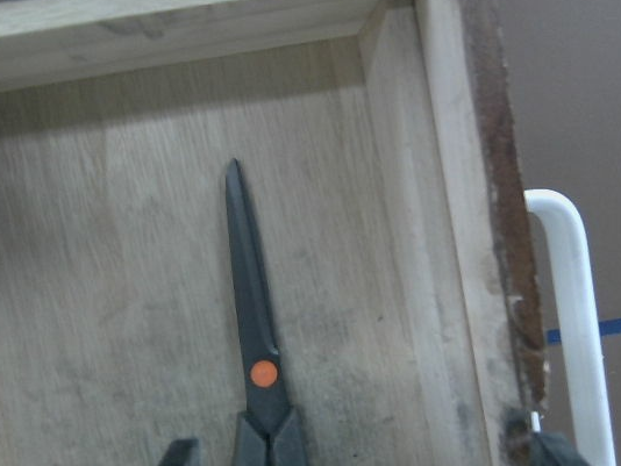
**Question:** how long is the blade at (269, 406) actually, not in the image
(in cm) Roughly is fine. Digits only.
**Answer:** 10

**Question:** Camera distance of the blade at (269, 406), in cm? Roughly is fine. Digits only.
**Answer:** 20

